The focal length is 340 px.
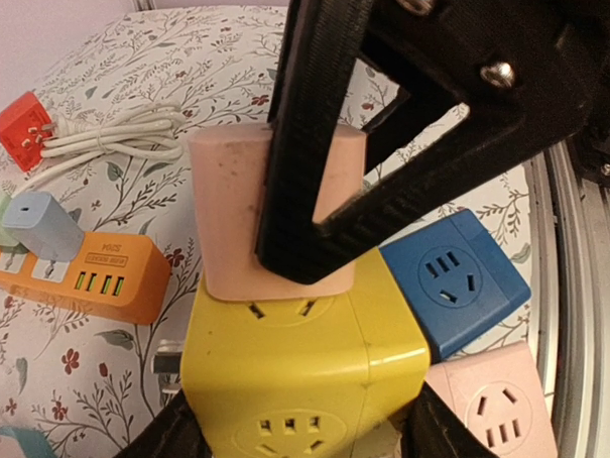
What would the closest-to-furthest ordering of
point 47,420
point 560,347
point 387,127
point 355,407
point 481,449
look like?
point 481,449 < point 355,407 < point 387,127 < point 47,420 < point 560,347

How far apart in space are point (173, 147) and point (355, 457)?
0.871ft

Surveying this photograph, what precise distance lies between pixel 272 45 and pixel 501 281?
37.6 centimetres

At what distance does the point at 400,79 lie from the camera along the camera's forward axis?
0.097 m

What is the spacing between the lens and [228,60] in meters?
0.373

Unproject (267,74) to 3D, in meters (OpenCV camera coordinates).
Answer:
(-0.041, -0.168, 0.347)

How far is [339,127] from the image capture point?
7.7 cm

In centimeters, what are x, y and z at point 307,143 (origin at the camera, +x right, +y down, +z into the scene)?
(0.0, -1.6, 6.3)

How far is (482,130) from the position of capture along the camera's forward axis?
62mm

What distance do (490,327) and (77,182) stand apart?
13.37 inches

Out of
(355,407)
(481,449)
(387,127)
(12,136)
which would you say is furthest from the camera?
(12,136)

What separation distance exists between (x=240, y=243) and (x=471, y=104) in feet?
0.199

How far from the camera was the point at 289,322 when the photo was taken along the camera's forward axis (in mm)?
81

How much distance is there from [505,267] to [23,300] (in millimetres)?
328

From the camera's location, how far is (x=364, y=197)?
7.3cm

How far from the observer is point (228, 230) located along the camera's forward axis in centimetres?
7.7

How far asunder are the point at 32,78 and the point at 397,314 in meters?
0.651

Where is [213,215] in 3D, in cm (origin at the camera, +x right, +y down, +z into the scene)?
(-2.1, -0.3, 7.6)

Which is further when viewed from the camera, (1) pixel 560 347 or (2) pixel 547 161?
(2) pixel 547 161

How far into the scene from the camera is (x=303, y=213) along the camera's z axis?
0.071m

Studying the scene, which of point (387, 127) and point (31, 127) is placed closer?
point (387, 127)

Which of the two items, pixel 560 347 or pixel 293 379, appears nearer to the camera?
pixel 293 379

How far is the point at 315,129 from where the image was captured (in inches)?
2.42
